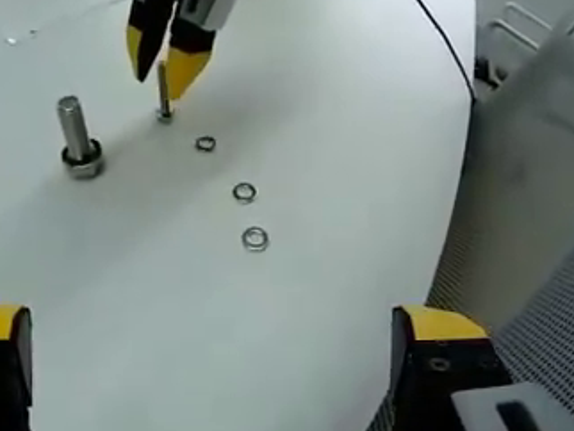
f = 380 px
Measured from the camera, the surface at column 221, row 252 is 0.249 m away.
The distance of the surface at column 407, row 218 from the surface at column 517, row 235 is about 0.103 m.
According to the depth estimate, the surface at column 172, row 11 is 0.243 m from the camera.
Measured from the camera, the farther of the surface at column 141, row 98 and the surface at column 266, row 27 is the surface at column 266, row 27.
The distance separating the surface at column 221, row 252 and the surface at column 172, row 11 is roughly 0.182 m.
